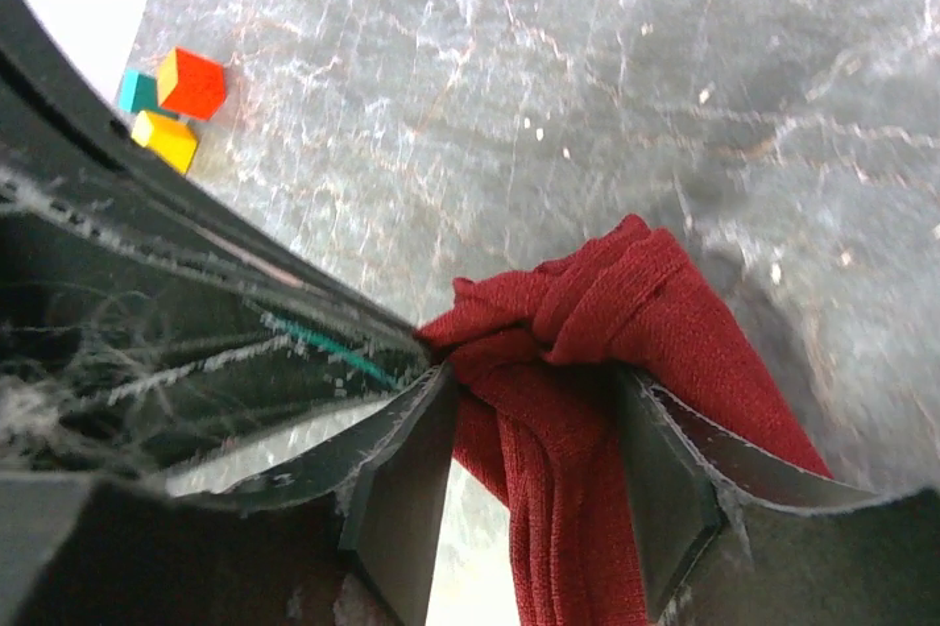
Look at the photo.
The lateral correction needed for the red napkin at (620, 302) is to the right.
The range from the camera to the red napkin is 128 mm.
